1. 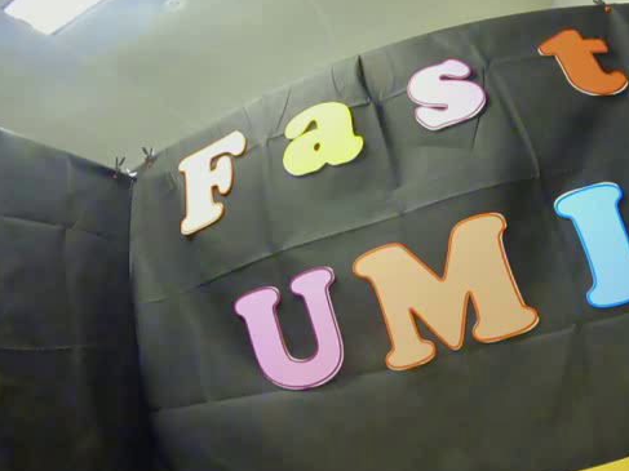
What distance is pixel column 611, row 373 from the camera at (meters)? Somewhere near 0.67 metres.
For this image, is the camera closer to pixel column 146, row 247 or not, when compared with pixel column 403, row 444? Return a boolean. false
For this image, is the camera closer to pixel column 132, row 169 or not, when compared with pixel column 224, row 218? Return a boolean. false
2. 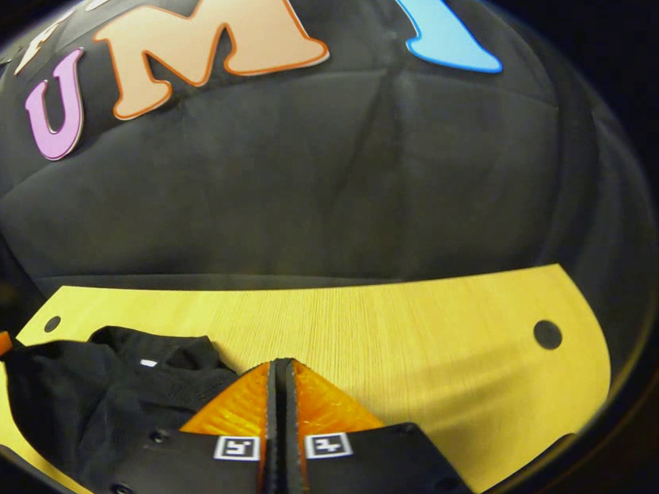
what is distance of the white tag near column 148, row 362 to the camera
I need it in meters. The camera is 0.22 metres from the white tag near column 148, row 362.
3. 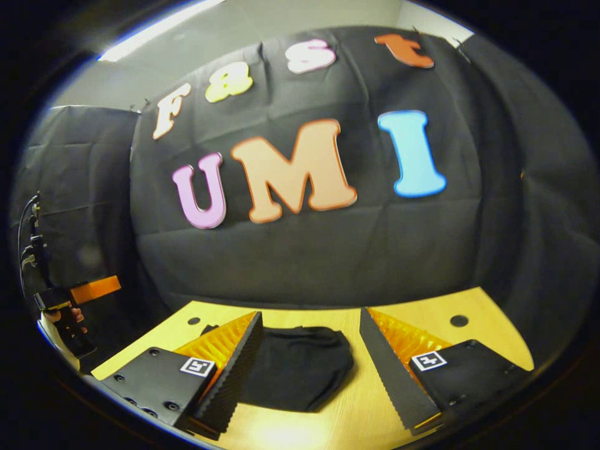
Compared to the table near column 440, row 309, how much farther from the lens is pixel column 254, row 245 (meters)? Roughly 0.26 metres farther from the camera.
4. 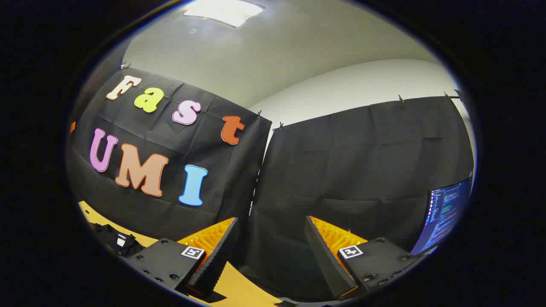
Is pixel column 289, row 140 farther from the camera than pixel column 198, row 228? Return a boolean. true
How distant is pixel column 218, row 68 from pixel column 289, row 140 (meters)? About 1.49 metres apart.
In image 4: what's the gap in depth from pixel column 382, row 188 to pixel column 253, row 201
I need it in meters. Pixel column 253, row 201 is 0.68 metres farther back.
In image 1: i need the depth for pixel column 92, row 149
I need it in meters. I'd estimate 1.84 metres.
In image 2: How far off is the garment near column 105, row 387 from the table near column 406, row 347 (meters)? I get 0.34 metres.
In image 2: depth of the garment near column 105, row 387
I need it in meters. Estimated at 0.17 metres.
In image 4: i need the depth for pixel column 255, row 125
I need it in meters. It's about 1.19 metres away.
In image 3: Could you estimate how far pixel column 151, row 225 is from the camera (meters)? Somewhere near 0.82 metres.
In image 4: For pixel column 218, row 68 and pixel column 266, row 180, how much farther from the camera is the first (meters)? Just about 0.20 metres.
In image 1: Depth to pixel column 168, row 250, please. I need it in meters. About 1.32 metres from the camera.
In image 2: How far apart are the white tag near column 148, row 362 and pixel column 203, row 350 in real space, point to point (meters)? Straight line: 0.08 metres.
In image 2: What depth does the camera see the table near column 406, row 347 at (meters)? It's roughly 0.24 metres from the lens.
